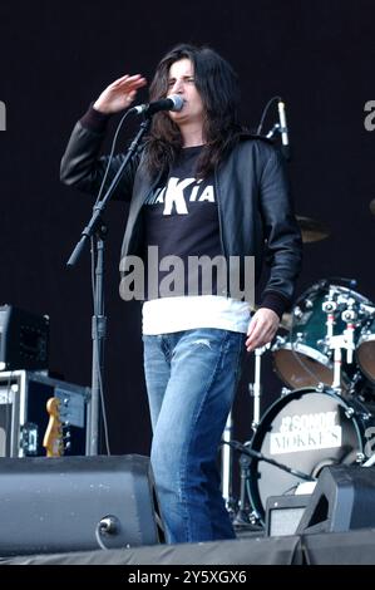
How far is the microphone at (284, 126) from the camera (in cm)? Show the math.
Edge pixels: (281, 100), (287, 159)
Physical span parallel to the image plane ~ 26.2 cm
Apparent span = sqrt((287 - 281)**2 + (159 - 100)**2) = 59 px
Focal length ~ 2170 px
Distance = focal length * physical span / apparent span = 2170 * 26.2 / 59 = 963.6 cm
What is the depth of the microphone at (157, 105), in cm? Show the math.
Edge pixels: (131, 111), (183, 101)
Physical span parallel to the image plane ~ 14.0 cm
Apparent span = sqrt((183 - 131)**2 + (111 - 101)**2) = 53 px
Distance = focal length * physical span / apparent span = 2170 * 14.0 / 53 = 573.2 cm
